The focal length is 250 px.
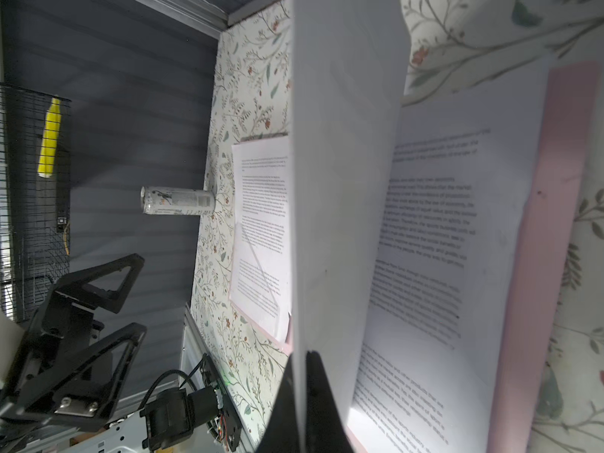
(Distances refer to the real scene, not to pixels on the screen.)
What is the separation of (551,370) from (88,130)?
2.553 ft

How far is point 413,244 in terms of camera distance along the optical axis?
0.230 meters

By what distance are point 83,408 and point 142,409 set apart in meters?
0.370

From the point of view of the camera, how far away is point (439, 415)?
22.0cm

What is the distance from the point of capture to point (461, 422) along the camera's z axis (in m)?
0.205

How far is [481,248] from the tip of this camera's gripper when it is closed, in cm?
16.9

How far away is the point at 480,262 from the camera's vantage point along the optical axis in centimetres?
19.1

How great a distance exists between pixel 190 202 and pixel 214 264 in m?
0.150

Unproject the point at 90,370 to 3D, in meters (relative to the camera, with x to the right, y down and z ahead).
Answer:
(-0.185, 0.118, 0.228)

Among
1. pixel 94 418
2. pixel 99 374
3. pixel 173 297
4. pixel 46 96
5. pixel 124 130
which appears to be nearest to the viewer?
pixel 94 418

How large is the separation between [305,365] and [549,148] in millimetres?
201

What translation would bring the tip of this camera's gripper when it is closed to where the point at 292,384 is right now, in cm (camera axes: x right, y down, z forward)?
(-0.3, -0.5, -2.0)

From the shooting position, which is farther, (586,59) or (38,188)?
(38,188)

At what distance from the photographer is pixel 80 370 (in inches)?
7.76

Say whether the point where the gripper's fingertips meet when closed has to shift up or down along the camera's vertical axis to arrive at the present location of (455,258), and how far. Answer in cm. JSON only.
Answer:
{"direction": "up", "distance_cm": 2.4}

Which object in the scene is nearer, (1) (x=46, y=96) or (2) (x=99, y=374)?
(2) (x=99, y=374)

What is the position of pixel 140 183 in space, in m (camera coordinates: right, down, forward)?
(-0.396, -0.101, 0.631)

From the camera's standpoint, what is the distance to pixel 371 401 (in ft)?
0.894

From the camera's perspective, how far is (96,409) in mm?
211

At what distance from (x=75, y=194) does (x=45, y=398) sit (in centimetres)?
52.2

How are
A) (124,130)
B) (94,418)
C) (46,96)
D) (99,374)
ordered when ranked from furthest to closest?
(124,130) → (46,96) → (99,374) → (94,418)

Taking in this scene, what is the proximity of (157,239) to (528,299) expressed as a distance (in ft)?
2.482

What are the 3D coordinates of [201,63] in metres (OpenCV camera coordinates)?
(-0.250, -0.381, 0.629)

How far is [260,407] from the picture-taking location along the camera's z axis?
45.6 cm

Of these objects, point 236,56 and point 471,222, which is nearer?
point 471,222

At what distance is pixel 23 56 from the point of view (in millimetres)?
460

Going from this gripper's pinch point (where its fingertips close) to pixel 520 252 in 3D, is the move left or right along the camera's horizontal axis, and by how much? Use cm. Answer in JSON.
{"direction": "right", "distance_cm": 15.1}
